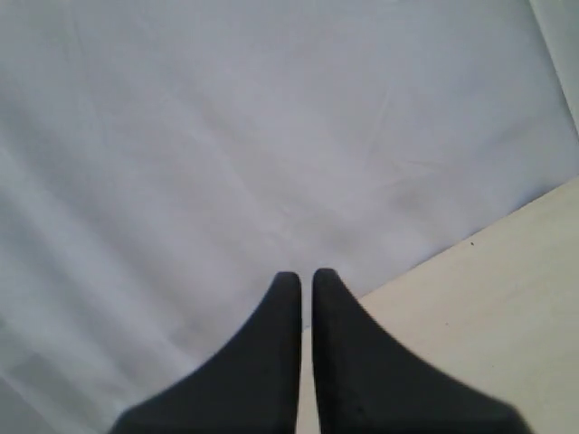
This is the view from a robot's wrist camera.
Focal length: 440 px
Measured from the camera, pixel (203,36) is 48.7 centimetres away.
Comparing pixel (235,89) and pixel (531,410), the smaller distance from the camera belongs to pixel (531,410).
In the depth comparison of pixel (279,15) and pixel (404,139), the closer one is pixel (279,15).
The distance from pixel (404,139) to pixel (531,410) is 32.2 centimetres.
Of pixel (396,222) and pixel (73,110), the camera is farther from pixel (396,222).
